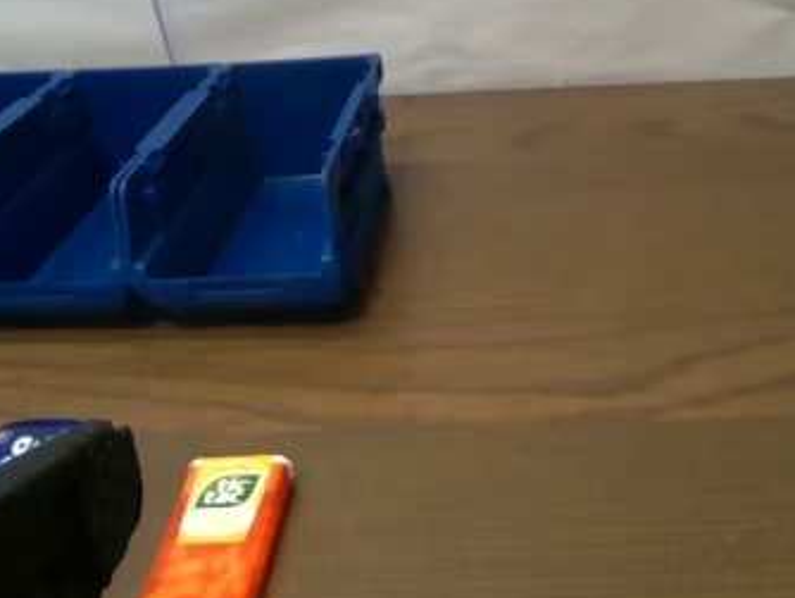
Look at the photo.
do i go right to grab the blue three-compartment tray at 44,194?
nope

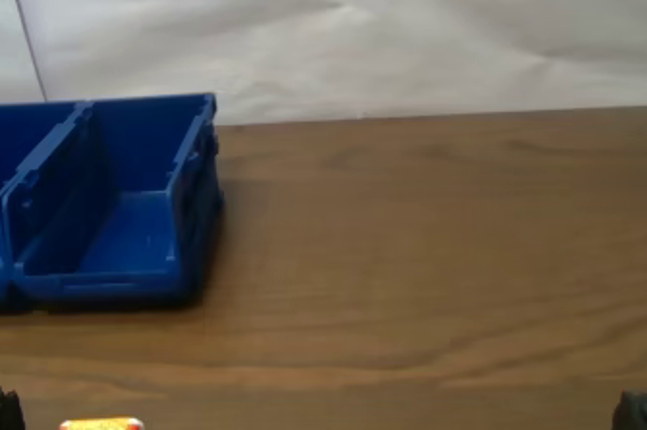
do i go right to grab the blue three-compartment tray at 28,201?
nope

